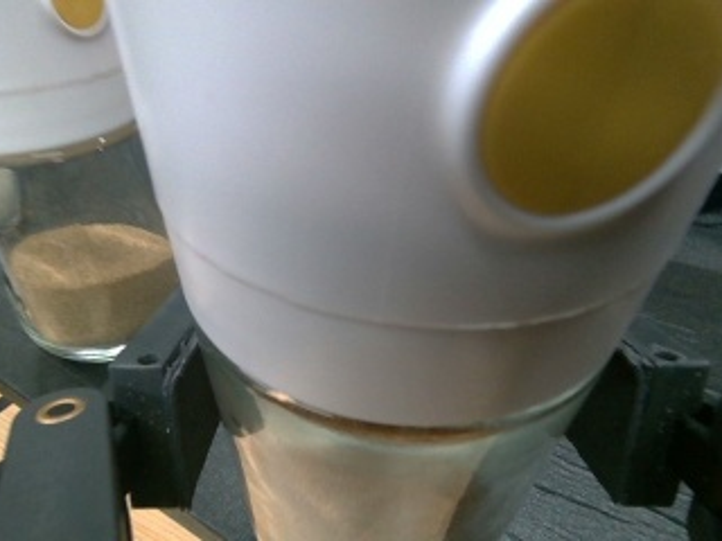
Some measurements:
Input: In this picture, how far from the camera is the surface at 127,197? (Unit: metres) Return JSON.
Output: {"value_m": 0.139}
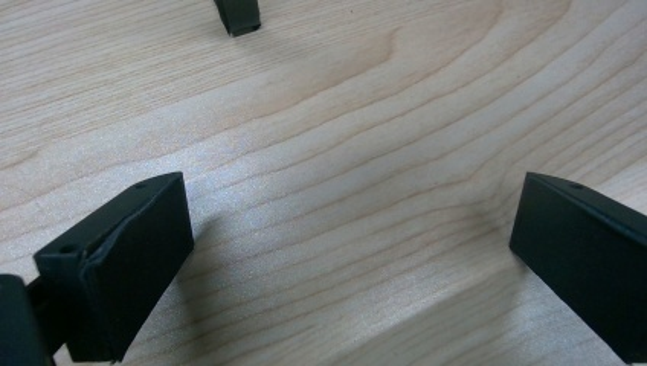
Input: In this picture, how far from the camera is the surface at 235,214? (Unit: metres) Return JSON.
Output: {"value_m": 0.075}
